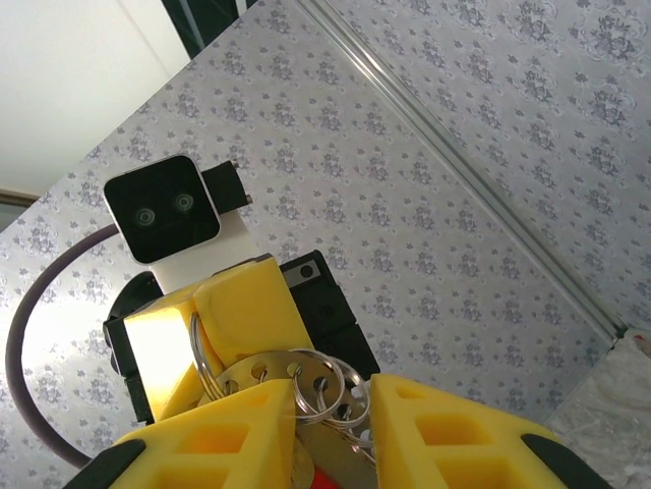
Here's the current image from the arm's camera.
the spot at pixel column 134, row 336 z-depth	116 mm
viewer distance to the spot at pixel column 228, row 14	3035 mm
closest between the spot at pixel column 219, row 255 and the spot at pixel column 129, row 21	The spot at pixel column 219, row 255
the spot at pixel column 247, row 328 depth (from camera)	107 mm
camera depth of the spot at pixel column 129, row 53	2298 mm
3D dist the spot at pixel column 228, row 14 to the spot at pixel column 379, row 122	2879 mm
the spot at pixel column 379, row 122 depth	759 mm
